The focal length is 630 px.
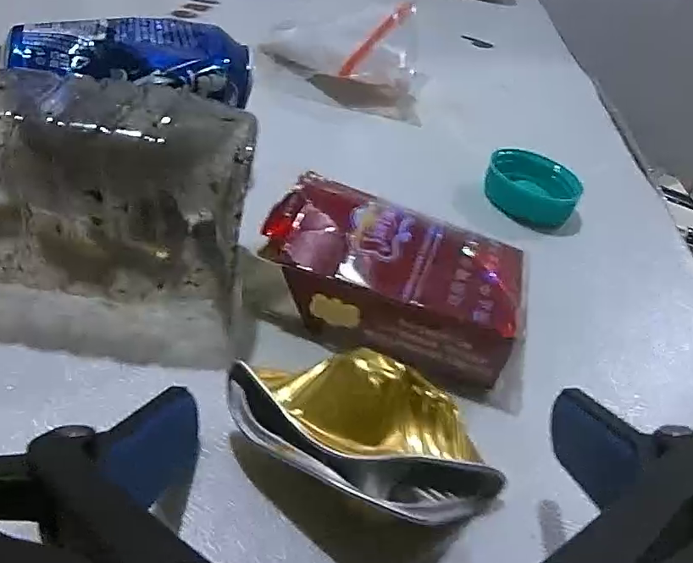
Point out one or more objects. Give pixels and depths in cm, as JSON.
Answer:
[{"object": "blue can", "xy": [132, 57], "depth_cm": 22.5}, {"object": "pale grey tabletop", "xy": [590, 311], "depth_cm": 24.4}, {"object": "teal lid", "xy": [534, 188], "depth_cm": 30.6}, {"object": "gold foil wrapper", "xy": [369, 429], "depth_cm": 15.2}, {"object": "red packet", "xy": [403, 277], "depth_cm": 19.4}]

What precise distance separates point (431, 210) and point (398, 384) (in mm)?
141

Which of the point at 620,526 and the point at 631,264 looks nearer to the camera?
the point at 620,526

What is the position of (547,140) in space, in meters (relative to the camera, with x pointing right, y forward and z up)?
(0.129, 0.384, 0.090)

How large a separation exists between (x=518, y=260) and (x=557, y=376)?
0.142 feet

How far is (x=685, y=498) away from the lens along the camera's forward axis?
0.240ft

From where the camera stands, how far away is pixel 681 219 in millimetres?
841

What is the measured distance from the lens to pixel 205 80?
227mm

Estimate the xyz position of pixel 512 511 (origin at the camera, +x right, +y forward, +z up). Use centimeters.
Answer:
(4.5, 16.2, -6.4)

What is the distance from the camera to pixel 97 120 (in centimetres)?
16.3

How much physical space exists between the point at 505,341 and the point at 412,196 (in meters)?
0.117

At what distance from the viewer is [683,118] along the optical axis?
938 millimetres

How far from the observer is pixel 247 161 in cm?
17.6

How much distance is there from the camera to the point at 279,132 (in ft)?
1.024

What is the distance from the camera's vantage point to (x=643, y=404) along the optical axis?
0.204 metres

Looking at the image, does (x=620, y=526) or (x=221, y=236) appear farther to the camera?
(x=221, y=236)

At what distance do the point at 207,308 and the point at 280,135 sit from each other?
0.445 feet

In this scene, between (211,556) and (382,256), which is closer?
(211,556)
